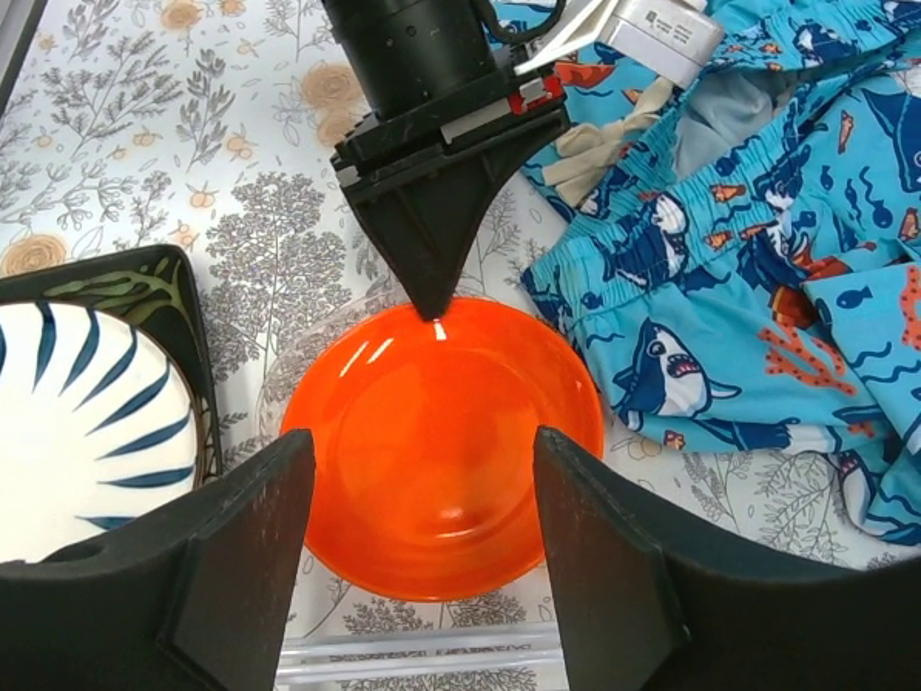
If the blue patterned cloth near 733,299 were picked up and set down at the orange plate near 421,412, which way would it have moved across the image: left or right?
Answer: left
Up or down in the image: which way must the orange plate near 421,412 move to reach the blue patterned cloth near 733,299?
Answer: up
